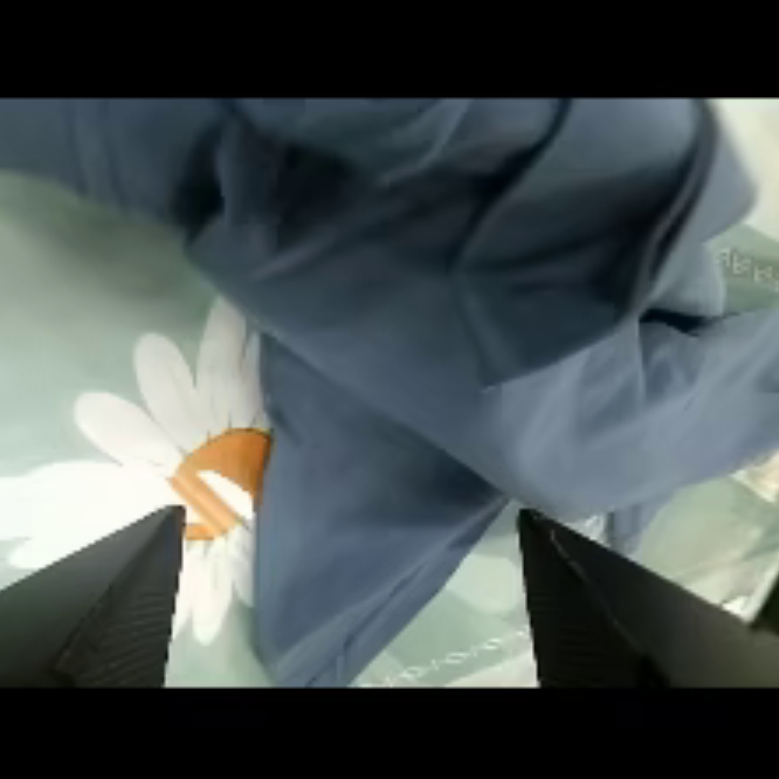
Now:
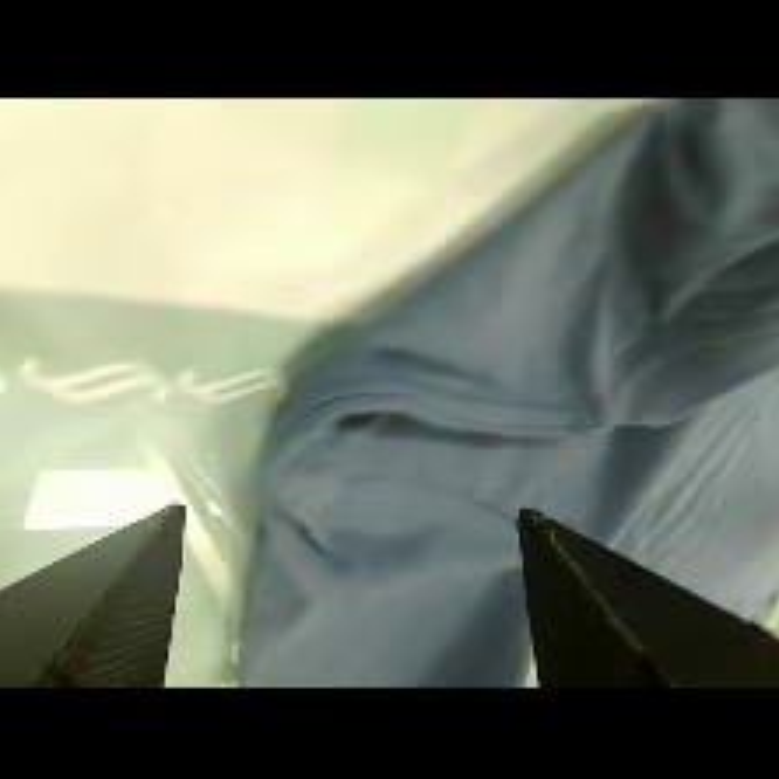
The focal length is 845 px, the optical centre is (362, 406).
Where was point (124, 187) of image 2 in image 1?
out of view
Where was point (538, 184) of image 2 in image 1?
out of view
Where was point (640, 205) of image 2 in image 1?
out of view
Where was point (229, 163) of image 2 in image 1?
out of view
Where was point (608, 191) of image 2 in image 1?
out of view
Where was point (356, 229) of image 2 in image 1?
out of view
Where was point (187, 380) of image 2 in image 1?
out of view
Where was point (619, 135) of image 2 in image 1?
out of view
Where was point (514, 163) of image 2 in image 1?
out of view
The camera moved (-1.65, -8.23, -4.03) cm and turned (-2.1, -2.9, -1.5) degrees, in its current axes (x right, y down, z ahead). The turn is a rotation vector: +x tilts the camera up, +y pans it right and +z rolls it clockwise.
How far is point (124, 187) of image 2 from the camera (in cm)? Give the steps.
Same point in image 1: out of view, so can't triangulate
Depth ~ 16.5 cm
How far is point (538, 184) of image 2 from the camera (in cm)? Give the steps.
Same point in image 1: out of view, so can't triangulate
Depth ~ 24.2 cm
